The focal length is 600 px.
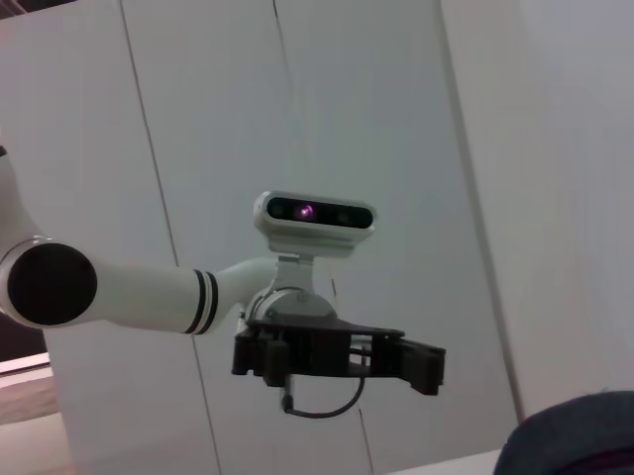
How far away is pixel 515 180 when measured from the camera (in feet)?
3.748

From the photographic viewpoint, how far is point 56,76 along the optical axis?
58.54 inches

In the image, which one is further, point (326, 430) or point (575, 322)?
point (326, 430)

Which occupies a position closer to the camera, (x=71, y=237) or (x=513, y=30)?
(x=513, y=30)

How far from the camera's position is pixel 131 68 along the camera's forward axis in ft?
4.854

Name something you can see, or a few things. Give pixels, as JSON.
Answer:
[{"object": "bag", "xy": [581, 439]}]

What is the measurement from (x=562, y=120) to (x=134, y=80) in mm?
1024

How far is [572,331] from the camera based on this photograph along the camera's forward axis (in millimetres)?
1023

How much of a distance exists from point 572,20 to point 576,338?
1.671 feet

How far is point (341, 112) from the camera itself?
1.446 m

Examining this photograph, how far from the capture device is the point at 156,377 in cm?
150.7

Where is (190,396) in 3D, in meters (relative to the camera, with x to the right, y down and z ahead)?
(-0.330, 0.389, 1.502)

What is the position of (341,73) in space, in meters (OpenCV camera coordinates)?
(0.043, -0.401, 1.444)

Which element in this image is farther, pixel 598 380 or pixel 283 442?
pixel 283 442

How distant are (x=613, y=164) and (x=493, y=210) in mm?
517

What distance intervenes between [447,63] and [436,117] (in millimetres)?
125

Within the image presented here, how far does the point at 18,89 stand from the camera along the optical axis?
4.891ft

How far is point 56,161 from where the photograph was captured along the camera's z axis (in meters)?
1.493
